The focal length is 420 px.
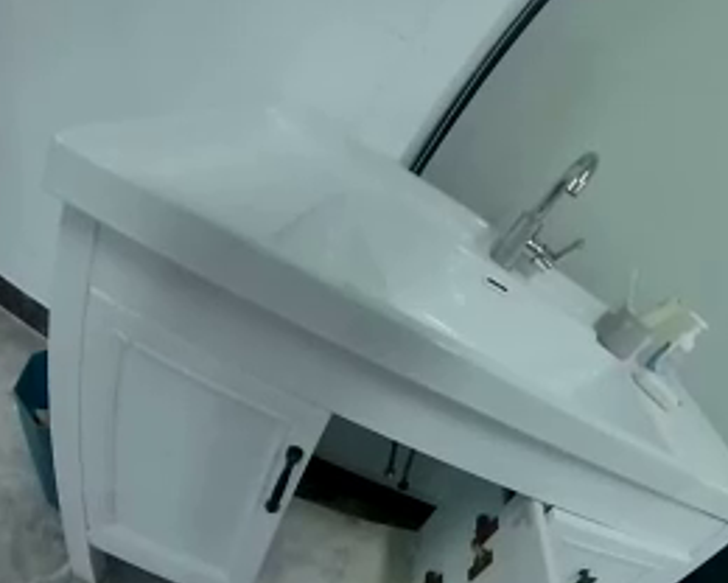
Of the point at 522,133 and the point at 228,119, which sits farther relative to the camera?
the point at 522,133

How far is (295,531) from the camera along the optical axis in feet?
2.556

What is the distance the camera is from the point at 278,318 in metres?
0.429

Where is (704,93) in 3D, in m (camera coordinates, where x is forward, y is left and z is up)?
(0.728, -0.685, 0.502)

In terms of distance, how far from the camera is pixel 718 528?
0.402 metres

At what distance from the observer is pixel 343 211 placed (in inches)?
24.81

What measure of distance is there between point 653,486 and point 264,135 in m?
0.762

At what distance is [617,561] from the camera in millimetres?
449

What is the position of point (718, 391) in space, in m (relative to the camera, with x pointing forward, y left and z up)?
(0.927, -1.027, -0.265)

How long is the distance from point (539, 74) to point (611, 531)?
2.919 ft

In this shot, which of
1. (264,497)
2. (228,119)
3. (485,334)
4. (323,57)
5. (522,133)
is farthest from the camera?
(522,133)

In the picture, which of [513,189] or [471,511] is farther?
[513,189]

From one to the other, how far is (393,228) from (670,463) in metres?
0.536

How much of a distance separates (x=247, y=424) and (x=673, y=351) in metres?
0.786

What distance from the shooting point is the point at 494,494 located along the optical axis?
598 mm

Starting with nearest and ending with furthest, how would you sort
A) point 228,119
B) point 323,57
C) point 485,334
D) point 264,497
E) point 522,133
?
point 264,497
point 485,334
point 228,119
point 323,57
point 522,133

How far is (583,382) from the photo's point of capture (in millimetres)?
587

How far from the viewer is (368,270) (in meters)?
0.565

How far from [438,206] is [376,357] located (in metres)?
0.481

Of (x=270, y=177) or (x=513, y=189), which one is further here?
(x=513, y=189)

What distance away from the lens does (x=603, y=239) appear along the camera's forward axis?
2.929ft

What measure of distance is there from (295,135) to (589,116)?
1.928ft

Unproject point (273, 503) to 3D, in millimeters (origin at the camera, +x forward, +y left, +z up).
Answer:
(504, 124, -243)
